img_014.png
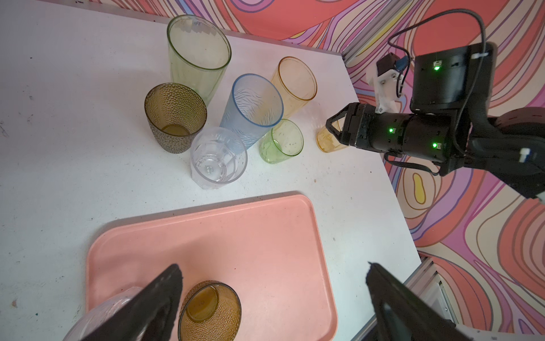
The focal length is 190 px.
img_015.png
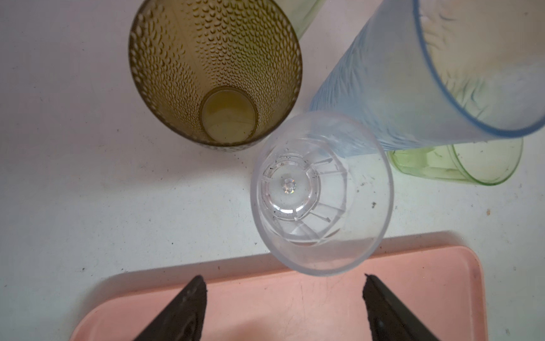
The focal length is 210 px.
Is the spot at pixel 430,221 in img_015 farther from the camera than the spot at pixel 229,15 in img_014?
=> No.
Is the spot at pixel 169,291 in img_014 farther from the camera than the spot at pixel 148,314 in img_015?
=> No.
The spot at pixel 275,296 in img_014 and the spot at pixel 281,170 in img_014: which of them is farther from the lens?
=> The spot at pixel 281,170 in img_014.
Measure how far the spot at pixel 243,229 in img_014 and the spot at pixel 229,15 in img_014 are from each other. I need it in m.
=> Approx. 0.474 m.
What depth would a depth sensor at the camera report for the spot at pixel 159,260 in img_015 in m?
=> Approx. 0.182 m.
